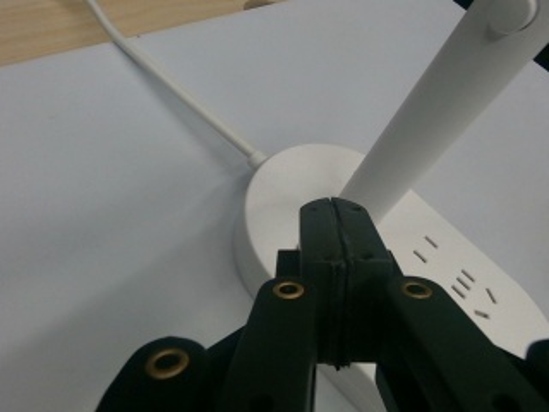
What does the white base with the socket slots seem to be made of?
It seems to be made of plastic.

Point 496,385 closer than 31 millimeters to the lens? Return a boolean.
false

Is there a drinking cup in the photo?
No, there is no drinking cup in the photo.

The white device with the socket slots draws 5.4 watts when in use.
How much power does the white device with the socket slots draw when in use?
It draws 5.4 watts when in use.

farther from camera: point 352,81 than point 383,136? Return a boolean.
true

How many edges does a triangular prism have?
Nine edges

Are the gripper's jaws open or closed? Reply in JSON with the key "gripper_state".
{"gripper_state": "closed"}

